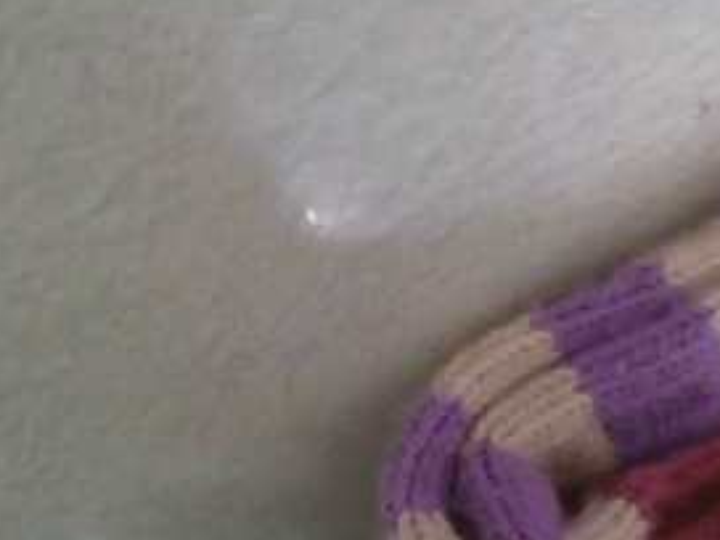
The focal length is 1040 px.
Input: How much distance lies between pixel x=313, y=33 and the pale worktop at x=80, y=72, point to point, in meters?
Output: 0.013 metres.
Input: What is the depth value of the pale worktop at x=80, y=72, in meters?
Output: 0.059 metres.
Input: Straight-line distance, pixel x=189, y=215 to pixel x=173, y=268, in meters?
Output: 0.004 metres.
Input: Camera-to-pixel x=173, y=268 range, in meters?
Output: 0.068 metres.
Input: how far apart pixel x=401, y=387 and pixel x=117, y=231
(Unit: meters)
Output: 0.028 metres.
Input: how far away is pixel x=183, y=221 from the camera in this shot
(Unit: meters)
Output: 0.066 metres.
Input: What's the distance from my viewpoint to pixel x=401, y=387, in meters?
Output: 0.083 metres.
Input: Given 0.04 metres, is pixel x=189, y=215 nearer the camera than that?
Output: No.
